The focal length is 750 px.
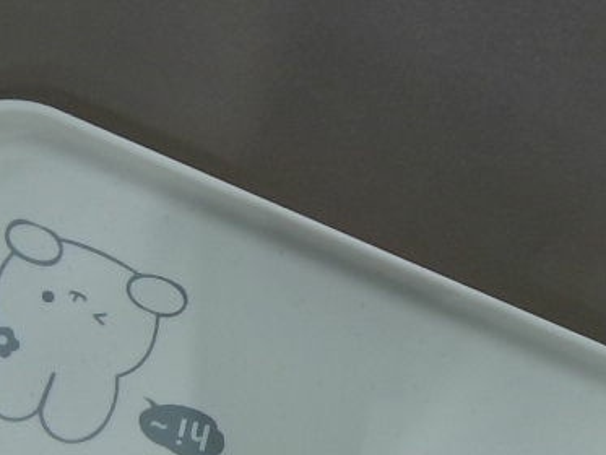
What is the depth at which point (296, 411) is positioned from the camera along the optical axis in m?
0.237

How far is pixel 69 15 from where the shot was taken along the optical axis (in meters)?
0.233

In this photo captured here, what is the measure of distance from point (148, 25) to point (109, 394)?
0.379 feet

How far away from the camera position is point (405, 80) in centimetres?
23.3

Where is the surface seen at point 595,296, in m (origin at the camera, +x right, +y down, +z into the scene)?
(0.093, 0.022, 0.237)

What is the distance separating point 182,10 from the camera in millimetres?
232

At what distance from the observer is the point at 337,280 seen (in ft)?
0.767

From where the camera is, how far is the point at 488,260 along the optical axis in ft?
0.776

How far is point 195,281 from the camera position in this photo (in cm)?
23.4

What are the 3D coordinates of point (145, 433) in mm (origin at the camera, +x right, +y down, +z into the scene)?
(-51, 66, 238)

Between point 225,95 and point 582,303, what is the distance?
0.130m

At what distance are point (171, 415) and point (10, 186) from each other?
0.287 ft

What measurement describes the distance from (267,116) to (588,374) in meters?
0.130

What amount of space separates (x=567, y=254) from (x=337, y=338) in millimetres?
77

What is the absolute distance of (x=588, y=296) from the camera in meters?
0.237

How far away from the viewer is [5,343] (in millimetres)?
236

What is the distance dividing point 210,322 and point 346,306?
4.3 centimetres

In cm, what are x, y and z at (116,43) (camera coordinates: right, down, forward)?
(-5.7, -5.6, 23.3)
